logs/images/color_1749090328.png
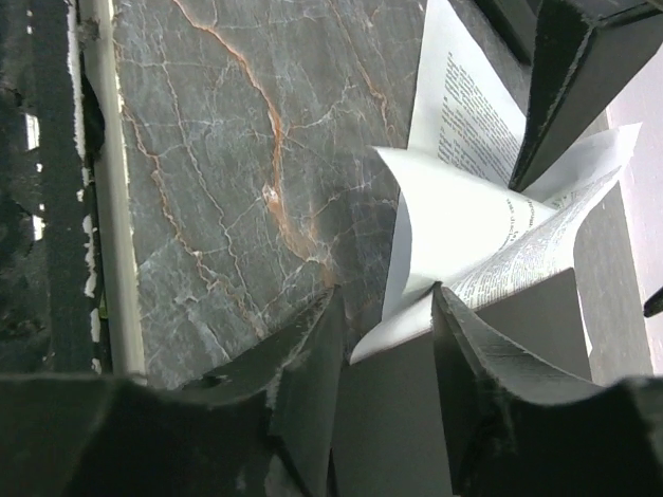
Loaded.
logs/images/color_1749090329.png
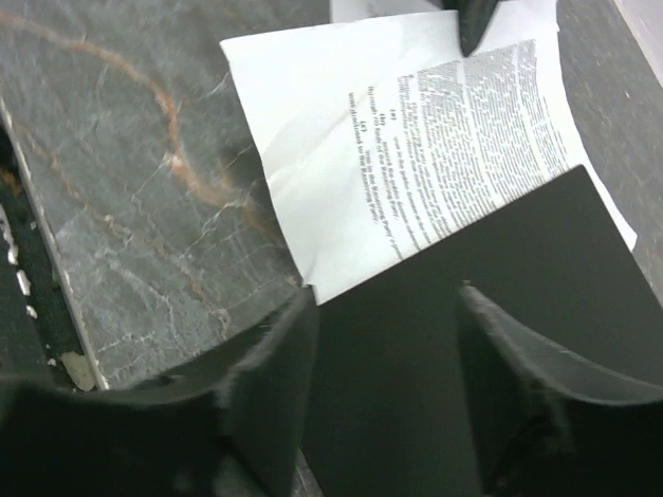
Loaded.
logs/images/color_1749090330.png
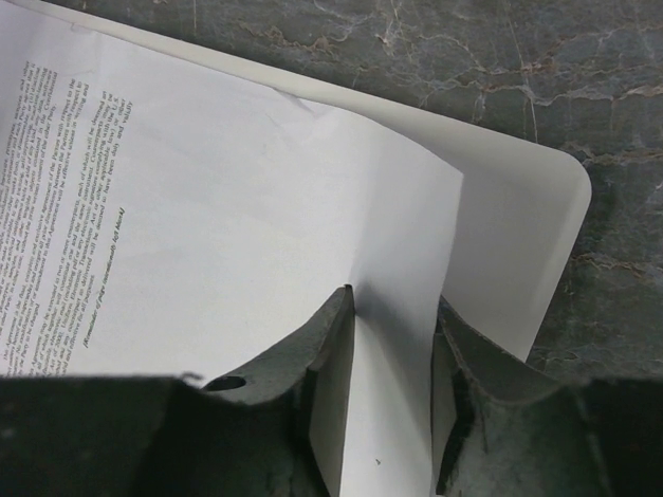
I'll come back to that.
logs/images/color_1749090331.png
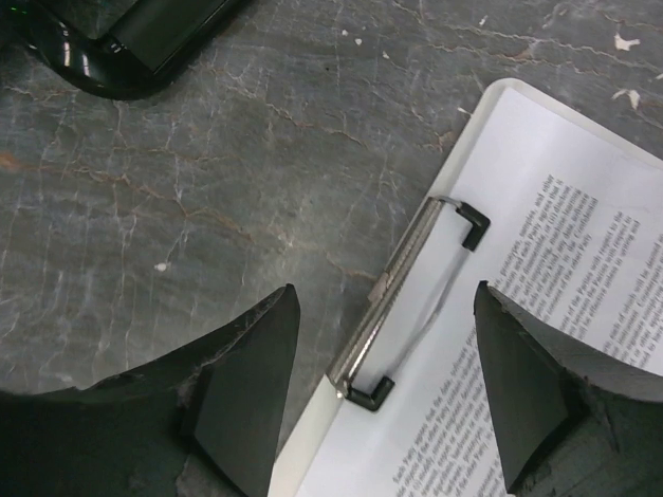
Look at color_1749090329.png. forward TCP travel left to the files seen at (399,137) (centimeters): 10.2
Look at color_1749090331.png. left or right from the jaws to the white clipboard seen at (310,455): left
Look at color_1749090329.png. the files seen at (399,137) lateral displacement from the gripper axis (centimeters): 0.6 to the right
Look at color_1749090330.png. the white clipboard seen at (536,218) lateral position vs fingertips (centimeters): 5.3 to the right
